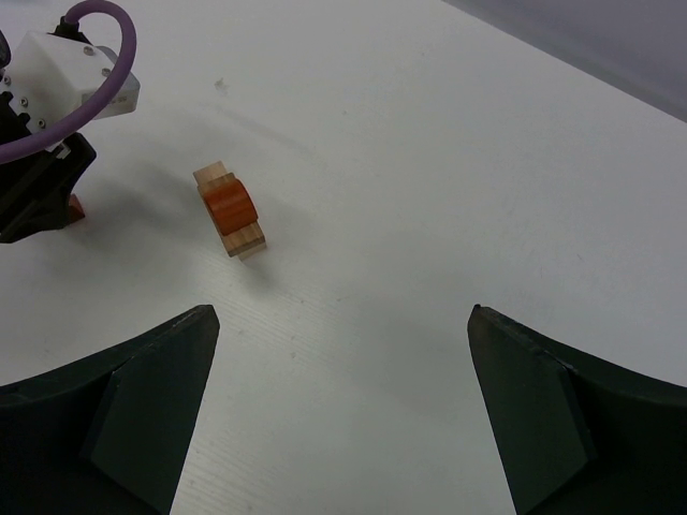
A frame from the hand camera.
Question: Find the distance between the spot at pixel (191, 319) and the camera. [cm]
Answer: about 12.8 centimeters

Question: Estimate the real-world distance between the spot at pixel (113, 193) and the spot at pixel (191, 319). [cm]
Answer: about 35.0 centimeters

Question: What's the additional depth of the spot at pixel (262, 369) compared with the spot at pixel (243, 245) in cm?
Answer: about 7.1 centimeters

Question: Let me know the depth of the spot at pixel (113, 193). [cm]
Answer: about 41.7 centimeters

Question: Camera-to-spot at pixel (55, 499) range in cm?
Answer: about 7.1 centimeters

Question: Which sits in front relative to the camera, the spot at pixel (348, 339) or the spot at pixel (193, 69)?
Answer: the spot at pixel (348, 339)

